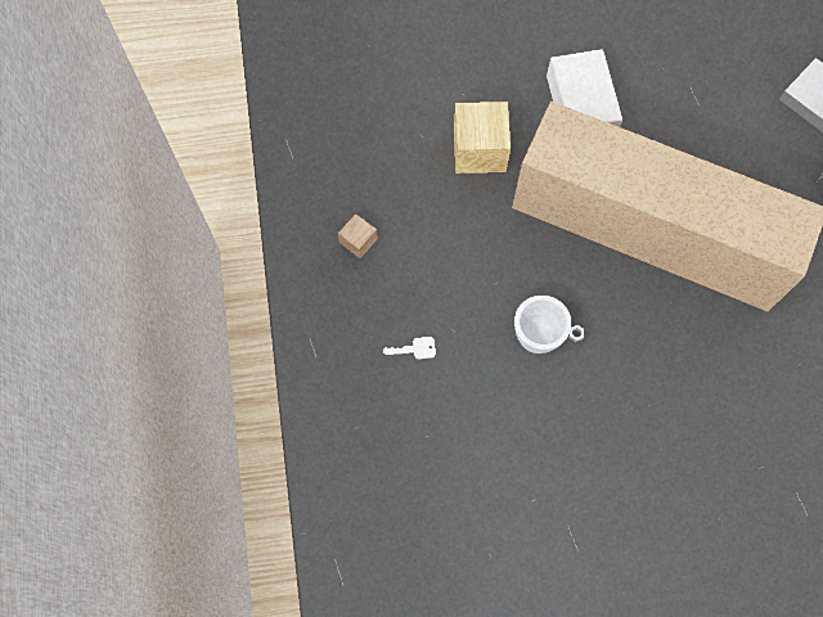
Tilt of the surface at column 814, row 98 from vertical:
90 deg
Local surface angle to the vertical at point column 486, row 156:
0 deg
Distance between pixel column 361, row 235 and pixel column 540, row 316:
18.1 cm
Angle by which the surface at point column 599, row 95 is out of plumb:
90 deg
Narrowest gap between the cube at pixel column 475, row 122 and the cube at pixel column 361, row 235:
10.3 cm
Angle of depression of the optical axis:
71 deg
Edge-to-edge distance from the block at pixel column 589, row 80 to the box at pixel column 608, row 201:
1.5 cm
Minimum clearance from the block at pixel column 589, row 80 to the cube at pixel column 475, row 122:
5.5 cm
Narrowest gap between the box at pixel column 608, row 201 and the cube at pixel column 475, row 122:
2.0 cm
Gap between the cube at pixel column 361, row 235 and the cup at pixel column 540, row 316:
15.3 cm
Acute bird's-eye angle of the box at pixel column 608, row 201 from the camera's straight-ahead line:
66 deg
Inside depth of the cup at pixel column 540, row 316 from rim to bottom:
3.6 cm
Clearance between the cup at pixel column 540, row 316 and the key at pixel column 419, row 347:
7.5 cm
